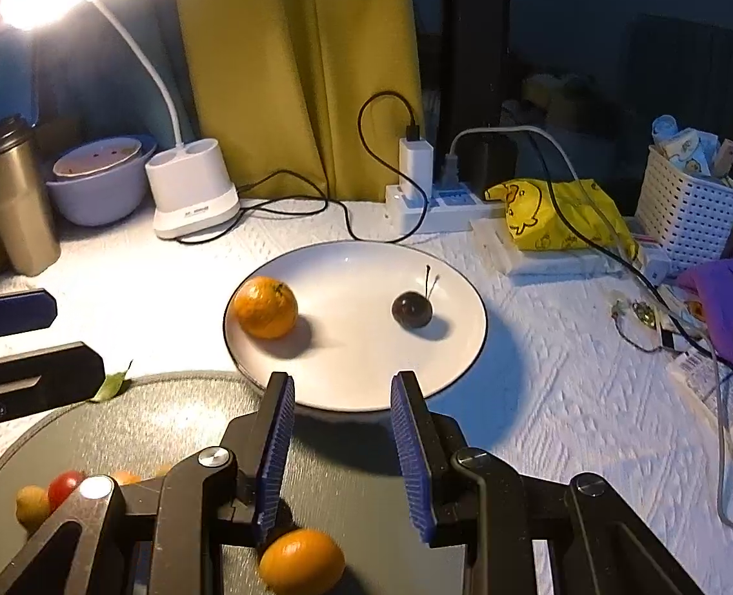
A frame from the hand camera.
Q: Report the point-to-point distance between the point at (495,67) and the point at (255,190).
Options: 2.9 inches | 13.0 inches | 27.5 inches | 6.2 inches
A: 13.0 inches
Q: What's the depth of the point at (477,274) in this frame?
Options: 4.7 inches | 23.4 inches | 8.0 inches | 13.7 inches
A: 13.7 inches
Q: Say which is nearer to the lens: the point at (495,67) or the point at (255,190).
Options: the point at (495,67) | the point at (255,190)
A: the point at (495,67)
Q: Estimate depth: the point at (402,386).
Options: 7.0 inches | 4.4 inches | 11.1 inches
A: 4.4 inches
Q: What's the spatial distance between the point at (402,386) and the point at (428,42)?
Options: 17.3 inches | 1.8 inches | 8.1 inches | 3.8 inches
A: 17.3 inches
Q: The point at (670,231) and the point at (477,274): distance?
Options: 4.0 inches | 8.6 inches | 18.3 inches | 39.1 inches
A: 8.6 inches
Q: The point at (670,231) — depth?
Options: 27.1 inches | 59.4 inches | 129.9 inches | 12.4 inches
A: 12.4 inches
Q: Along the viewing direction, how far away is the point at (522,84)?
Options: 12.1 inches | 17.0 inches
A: 17.0 inches
